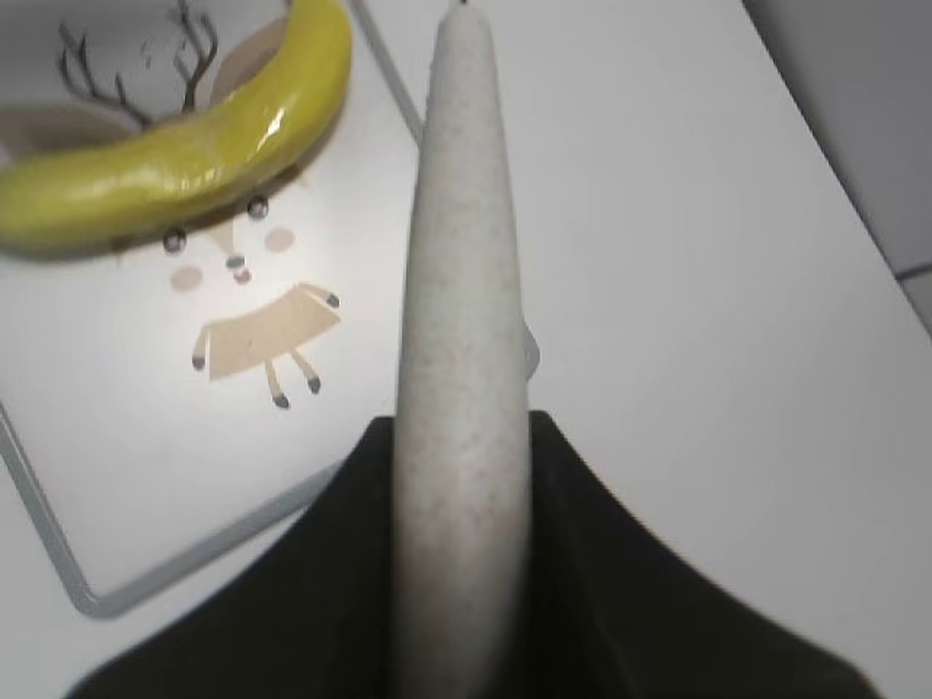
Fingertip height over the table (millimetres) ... 206
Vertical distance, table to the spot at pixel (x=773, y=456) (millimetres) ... 0
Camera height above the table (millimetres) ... 328
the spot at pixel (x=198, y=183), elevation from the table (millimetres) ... 34
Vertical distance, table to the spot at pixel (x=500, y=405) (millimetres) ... 234
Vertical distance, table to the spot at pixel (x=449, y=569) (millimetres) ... 238
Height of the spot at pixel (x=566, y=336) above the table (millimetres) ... 0
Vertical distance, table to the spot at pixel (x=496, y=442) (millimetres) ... 236
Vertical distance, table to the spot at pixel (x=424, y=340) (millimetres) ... 228
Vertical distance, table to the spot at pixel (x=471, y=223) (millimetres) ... 223
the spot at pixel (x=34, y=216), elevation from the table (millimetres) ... 32
